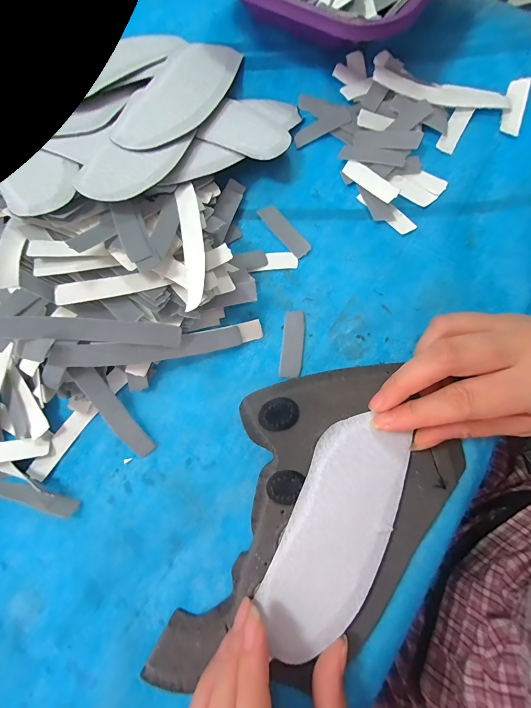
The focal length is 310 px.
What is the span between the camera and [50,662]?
0.169 meters

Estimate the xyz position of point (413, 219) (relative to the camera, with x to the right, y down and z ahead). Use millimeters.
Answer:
(106, -96, 220)

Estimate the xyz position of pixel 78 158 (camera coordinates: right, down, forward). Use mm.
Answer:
(-117, -123, 193)

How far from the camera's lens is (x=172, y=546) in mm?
183

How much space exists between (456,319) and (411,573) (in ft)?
0.474

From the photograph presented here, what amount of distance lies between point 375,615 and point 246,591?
7.2cm

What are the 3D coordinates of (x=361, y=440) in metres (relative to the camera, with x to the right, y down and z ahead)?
(0.057, 0.052, 0.184)

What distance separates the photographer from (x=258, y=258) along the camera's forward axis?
217 millimetres

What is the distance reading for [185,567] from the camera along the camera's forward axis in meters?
0.181

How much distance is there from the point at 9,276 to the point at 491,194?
31.3 cm

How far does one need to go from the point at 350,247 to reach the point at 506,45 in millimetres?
213

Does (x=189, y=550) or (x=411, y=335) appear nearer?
(x=189, y=550)

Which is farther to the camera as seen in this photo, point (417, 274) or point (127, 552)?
point (417, 274)

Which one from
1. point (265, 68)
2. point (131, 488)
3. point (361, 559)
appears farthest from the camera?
point (265, 68)

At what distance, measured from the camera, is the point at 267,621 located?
6.60 inches

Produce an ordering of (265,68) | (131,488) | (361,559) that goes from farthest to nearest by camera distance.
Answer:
1. (265,68)
2. (131,488)
3. (361,559)

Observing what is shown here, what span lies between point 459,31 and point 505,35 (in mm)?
36

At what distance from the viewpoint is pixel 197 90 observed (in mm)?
223

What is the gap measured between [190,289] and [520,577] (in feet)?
1.095

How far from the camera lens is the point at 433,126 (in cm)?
23.1

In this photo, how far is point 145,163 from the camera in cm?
19.4

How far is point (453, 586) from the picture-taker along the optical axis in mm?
280

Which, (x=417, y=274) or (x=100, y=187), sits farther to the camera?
(x=417, y=274)
